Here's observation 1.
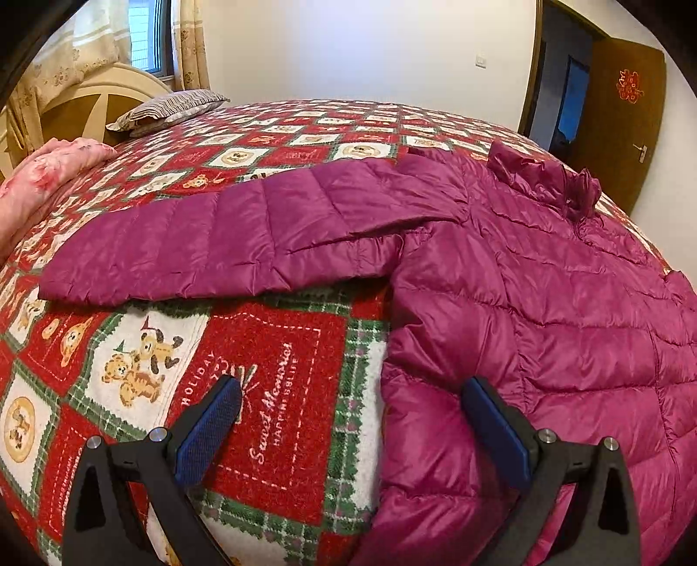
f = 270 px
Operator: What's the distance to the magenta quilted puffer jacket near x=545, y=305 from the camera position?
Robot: approx. 5.6 inches
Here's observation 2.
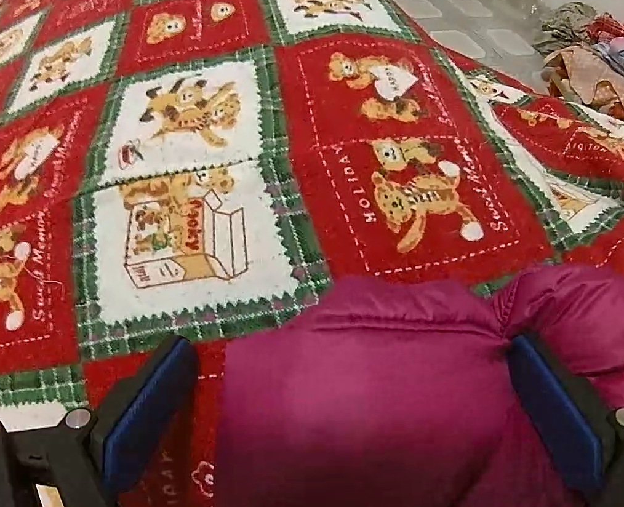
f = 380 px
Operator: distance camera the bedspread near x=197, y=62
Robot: approx. 7.0 inches
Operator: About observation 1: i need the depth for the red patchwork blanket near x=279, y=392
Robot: approx. 4.5 inches
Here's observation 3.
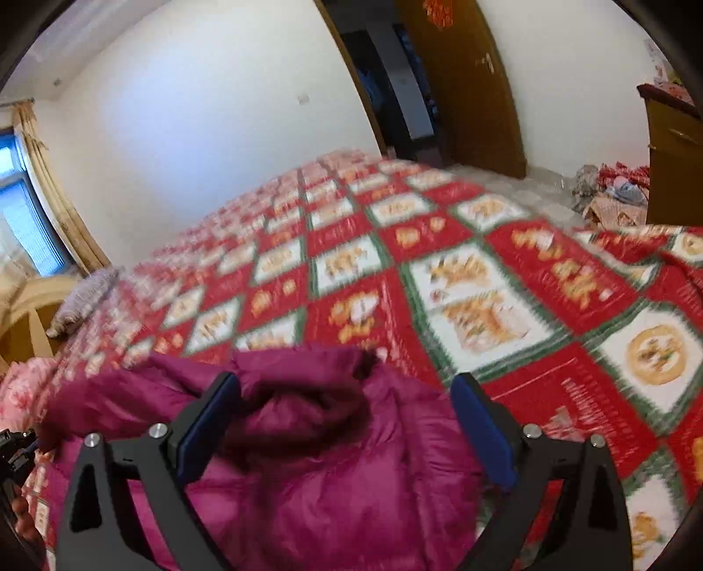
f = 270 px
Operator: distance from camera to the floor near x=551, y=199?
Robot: approx. 49.4 inches
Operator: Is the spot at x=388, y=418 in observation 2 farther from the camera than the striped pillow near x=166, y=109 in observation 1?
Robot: no
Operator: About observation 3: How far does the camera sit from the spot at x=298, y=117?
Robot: approx. 67.8 inches
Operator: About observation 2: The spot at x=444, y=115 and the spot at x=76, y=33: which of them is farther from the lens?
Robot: the spot at x=76, y=33
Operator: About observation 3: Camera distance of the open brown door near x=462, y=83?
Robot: approx. 59.9 inches
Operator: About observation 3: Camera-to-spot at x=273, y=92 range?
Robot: approx. 61.4 inches
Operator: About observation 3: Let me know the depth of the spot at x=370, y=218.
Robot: approx. 14.8 inches
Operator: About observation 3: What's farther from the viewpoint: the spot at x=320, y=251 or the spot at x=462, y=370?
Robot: the spot at x=320, y=251
